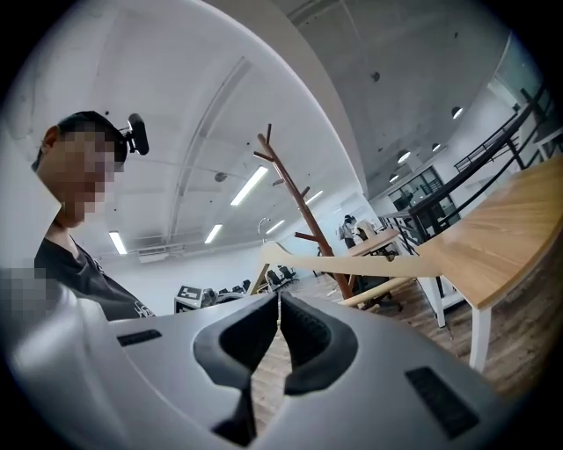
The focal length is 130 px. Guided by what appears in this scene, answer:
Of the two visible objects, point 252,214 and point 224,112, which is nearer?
point 224,112

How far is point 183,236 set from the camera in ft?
13.53

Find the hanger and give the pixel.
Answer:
(352,263)

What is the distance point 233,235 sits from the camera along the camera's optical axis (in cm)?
560.8

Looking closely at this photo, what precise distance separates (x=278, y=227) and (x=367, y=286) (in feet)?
16.85

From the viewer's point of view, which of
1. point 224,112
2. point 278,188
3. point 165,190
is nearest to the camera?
point 224,112

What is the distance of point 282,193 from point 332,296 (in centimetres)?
380.1

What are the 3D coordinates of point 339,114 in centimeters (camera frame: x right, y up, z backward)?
(59.0, 112.5, -106.2)

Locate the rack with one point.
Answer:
[303,212]

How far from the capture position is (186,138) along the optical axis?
1.63 metres

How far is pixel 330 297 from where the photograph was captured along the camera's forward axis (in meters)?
2.52

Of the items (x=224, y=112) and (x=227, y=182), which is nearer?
(x=224, y=112)

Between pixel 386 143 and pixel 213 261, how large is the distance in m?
7.87

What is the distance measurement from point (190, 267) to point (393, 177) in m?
8.96

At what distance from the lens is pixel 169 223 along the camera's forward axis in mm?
3031

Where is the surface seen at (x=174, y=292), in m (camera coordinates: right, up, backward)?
(-3.561, -2.236, -3.427)

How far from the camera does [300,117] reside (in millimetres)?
2324

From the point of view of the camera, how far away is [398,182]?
493.4cm

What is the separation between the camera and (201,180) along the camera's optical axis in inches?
108.53
